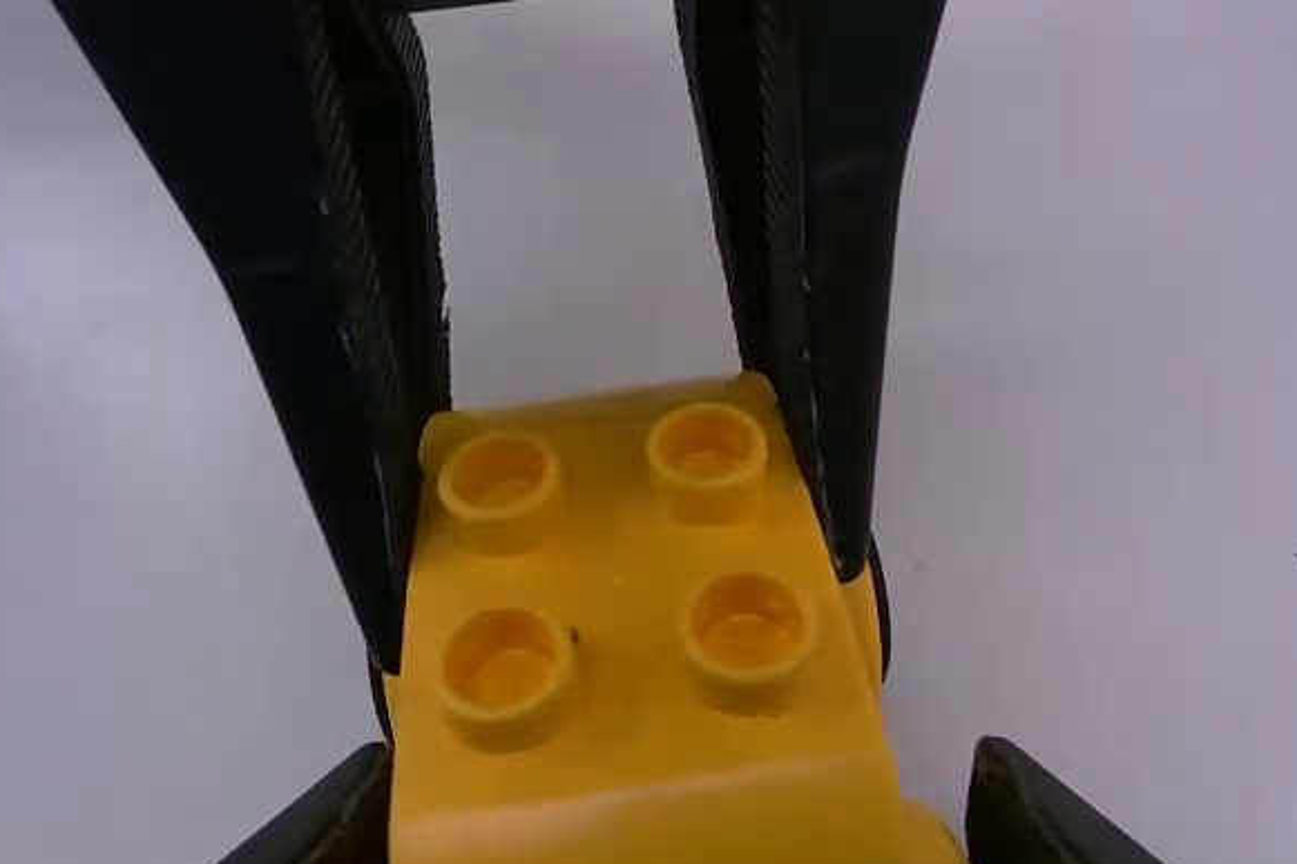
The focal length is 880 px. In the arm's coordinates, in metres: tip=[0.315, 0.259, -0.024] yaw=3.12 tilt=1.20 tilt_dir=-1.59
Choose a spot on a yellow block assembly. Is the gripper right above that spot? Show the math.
Yellow block assembly: at (648, 804)
Spot straight below the gripper: (694, 795)
Error right in the image ≈ -0.003 m
Error up in the image ≈ -0.014 m
Image right, in the arm's axes = (cos(yaw), sin(yaw)) = (cos(3.12), sin(3.12)) = (-1.000, 0.022)
Image up, in the arm's axes = (-sin(yaw), cos(yaw)) = (-0.022, -1.000)
Move = error right · image right + error up · image up = -0.003 · (-1.000, 0.022) + (-0.014) · (-0.022, -1.000) = (0.003, 0.014) m
Goal = tip + move = (0.315, 0.259) + (0.003, 0.014) = (0.318, 0.273) m
Distance to move = √(0.003² + 0.014²) = 0.014 m
Lined up (within 0.02 m)? 0.014 < 0.02, so yes
